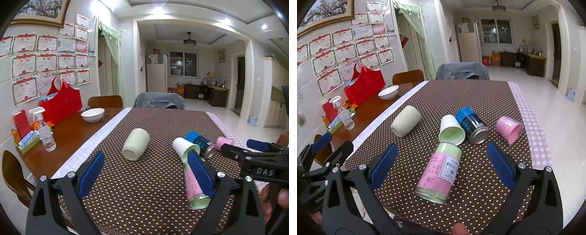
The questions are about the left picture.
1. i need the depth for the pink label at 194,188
Around 204 mm
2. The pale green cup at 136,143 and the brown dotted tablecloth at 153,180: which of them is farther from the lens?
The pale green cup
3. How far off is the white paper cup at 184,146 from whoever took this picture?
Around 341 mm
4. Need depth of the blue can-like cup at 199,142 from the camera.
Around 358 mm
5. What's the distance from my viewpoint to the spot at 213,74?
Around 4007 mm
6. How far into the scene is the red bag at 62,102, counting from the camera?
Around 677 mm
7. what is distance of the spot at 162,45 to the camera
Around 4005 mm
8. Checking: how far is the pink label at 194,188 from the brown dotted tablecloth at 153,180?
Around 120 mm
